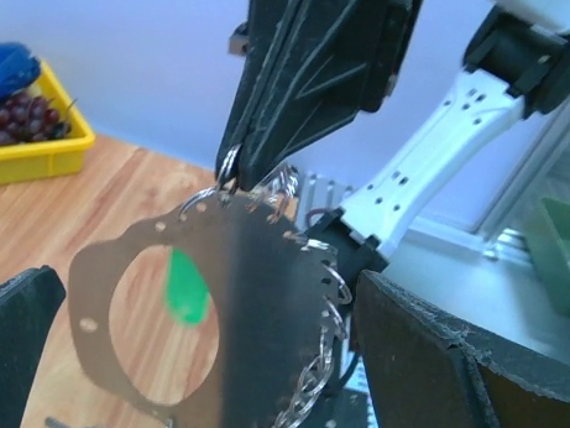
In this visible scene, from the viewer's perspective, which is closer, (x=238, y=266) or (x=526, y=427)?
(x=526, y=427)

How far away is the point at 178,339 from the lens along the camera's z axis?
56.5cm

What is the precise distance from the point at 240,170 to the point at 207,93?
26.18 inches

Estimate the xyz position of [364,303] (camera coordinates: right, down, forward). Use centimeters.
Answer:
(2.0, 2.4, 14.6)

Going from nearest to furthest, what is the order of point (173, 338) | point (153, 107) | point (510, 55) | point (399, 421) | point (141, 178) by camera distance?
point (399, 421)
point (510, 55)
point (173, 338)
point (141, 178)
point (153, 107)

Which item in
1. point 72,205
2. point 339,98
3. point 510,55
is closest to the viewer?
point 339,98

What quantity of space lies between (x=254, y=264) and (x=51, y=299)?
7.0 cm

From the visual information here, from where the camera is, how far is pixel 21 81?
25.85 inches

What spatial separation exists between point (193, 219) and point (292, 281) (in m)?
0.041

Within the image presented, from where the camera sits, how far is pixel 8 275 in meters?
0.553

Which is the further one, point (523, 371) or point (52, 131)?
point (52, 131)

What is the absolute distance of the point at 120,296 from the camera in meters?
0.585

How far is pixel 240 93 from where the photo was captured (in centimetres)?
19.4

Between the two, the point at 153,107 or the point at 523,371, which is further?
the point at 153,107

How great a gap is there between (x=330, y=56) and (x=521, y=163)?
0.678 metres

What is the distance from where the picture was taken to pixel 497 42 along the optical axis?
52.8cm

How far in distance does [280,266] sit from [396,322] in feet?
0.221

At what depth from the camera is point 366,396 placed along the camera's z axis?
58.1 centimetres

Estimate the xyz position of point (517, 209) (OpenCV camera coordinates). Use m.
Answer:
(0.342, -0.006, 0.857)

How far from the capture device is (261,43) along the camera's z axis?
0.639ft

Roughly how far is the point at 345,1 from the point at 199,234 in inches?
3.78

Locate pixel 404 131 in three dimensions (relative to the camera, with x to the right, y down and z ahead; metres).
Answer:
(0.172, -0.121, 0.821)

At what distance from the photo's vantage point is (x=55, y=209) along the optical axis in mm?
652
